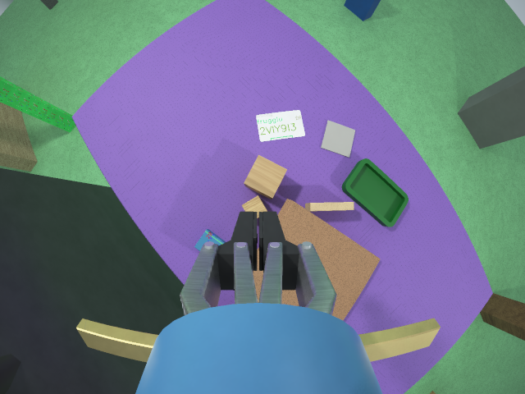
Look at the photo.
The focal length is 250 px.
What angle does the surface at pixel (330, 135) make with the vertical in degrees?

approx. 90 degrees

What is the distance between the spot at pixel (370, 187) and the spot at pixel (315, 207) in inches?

approx. 5.1 in

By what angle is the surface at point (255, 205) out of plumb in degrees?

approx. 90 degrees

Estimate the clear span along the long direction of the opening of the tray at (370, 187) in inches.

approx. 4.4 in

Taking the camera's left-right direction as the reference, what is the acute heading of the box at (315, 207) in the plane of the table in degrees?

approx. 1 degree

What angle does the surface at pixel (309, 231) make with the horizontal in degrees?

approx. 24 degrees

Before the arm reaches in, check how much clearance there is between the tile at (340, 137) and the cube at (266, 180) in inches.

approx. 3.4 in

